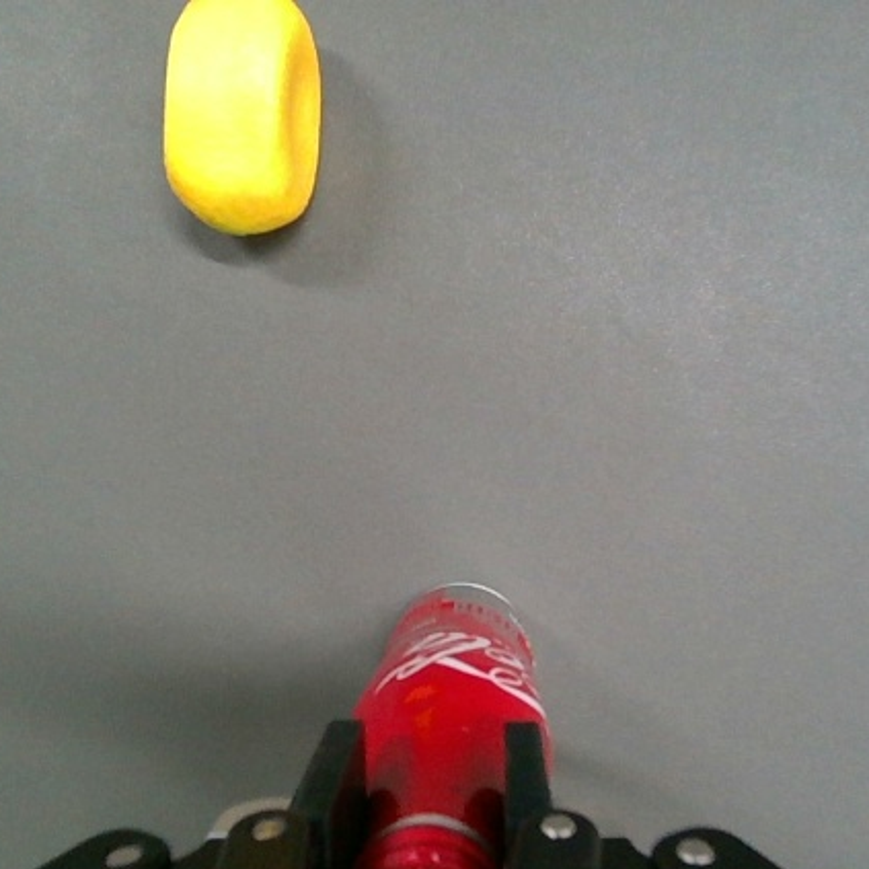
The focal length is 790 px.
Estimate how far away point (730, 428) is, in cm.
29.5
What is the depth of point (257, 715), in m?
0.302
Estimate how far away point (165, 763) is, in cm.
30.3
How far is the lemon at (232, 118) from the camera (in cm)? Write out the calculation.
True size ≈ 5.2 cm
Endpoints: (163, 118), (321, 118)
Apparent size = 321 - 163 = 158 px
Depth = focal length * true size / apparent size = 790 * 5.2 / 158 = 26.0 cm
